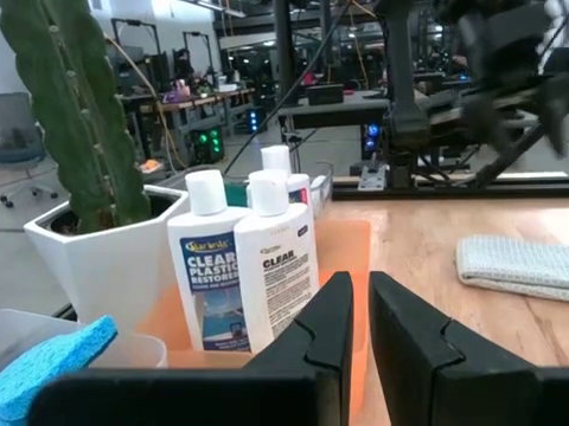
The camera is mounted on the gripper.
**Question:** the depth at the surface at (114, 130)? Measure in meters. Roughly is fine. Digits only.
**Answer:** 0.35

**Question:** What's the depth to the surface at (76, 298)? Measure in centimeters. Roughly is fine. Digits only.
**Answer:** 35

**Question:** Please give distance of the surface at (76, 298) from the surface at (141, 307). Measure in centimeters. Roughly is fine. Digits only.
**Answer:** 5

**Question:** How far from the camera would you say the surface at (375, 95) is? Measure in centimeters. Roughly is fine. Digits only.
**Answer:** 123

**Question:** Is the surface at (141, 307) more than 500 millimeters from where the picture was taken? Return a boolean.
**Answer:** false

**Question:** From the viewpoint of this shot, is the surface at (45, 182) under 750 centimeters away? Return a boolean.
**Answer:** true

